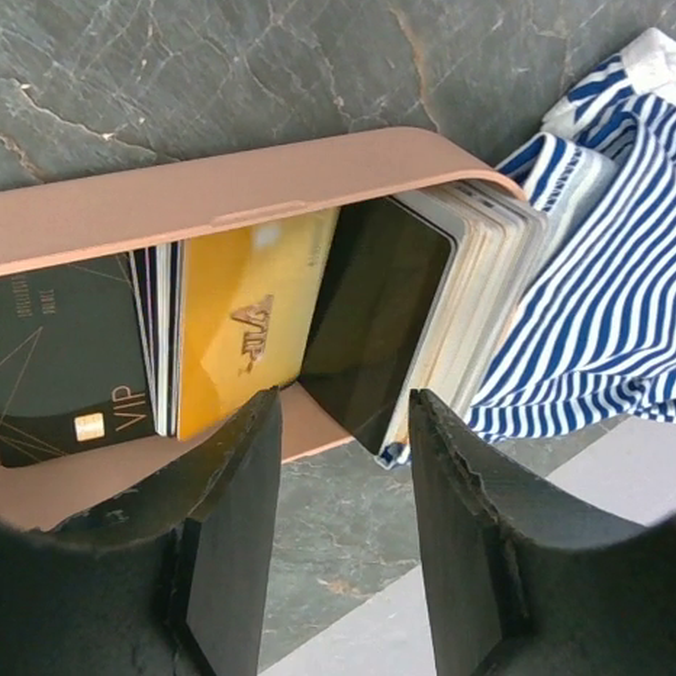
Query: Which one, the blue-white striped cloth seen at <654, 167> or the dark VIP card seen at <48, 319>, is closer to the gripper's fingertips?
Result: The dark VIP card.
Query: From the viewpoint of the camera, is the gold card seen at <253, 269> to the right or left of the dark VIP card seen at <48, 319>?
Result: Right.
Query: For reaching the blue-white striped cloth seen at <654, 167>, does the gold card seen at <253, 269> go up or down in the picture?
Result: Up.
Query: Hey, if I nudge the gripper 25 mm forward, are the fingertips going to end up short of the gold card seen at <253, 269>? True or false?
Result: True.
